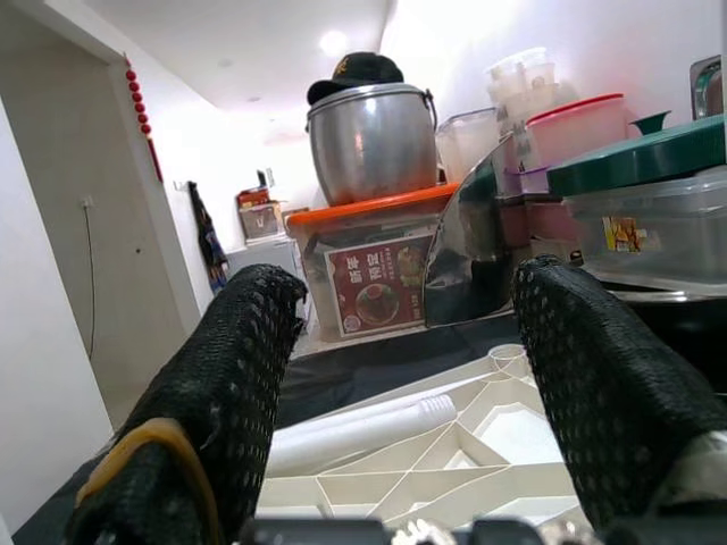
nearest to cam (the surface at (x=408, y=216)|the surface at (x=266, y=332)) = surface at (x=266, y=332)
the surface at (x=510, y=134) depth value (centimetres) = 93.7
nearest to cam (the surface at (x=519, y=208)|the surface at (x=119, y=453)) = surface at (x=119, y=453)
